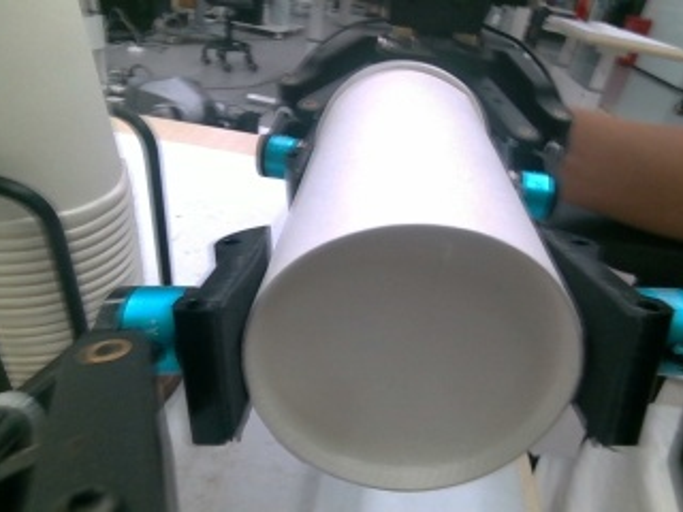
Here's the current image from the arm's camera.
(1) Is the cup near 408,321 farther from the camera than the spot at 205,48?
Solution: no
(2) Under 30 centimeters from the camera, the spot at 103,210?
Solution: yes
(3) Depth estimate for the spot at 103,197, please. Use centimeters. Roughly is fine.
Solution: Roughly 18 centimeters.
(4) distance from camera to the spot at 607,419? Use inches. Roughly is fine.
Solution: 3 inches or so.
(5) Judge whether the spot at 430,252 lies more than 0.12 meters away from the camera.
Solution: no
